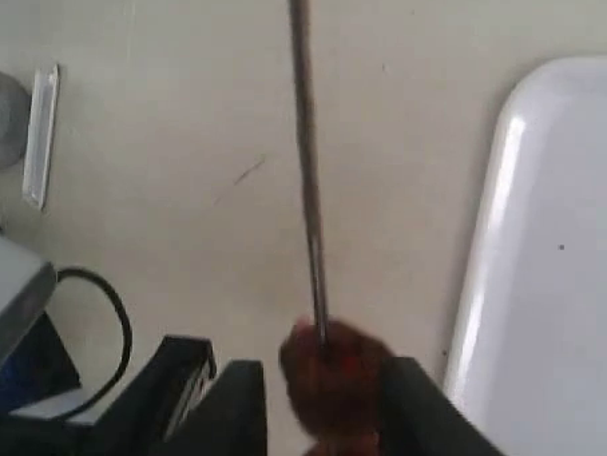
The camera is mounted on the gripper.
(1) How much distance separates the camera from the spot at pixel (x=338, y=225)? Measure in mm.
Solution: approx. 409 millimeters
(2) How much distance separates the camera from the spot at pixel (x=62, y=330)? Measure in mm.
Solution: approx. 974 millimeters
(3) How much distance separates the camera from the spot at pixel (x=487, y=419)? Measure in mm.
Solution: approx. 298 millimeters
